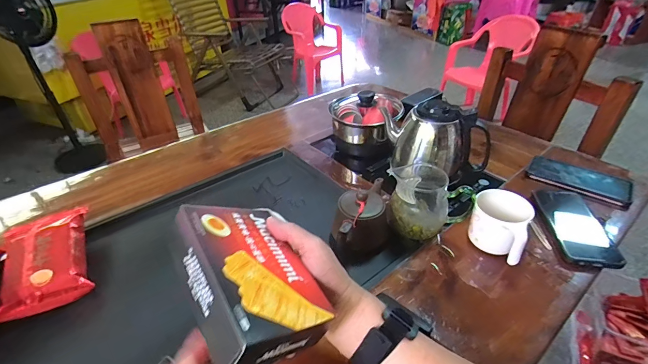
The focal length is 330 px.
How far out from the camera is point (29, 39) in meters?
1.660

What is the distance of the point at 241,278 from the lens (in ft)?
0.844

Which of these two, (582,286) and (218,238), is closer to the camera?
(218,238)

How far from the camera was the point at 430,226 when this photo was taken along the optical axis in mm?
510

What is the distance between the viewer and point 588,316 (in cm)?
98.6

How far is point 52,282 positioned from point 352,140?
1.853ft

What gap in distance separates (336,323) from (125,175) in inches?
22.34

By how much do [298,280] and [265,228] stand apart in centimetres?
6.6

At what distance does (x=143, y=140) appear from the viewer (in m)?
1.455

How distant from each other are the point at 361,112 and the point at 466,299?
17.83 inches

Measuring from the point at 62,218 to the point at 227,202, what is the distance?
25.5cm

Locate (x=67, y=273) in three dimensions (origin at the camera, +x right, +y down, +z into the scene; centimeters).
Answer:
(-35.6, 12.7, 45.1)

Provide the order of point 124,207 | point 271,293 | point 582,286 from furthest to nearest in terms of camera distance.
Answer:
point 124,207
point 582,286
point 271,293

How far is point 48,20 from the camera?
5.595 feet

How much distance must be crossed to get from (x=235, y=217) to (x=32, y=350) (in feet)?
1.089

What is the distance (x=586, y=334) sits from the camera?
0.984 meters

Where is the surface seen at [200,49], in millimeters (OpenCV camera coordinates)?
(-983, -1053, 2581)

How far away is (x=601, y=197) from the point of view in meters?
0.575

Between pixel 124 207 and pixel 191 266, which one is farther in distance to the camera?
pixel 124 207

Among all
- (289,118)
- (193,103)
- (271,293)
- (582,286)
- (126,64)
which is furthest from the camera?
(193,103)

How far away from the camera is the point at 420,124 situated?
1.892 ft

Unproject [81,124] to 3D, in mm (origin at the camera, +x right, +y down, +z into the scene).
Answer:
(-1762, -419, 2365)

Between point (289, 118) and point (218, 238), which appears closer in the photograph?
point (218, 238)
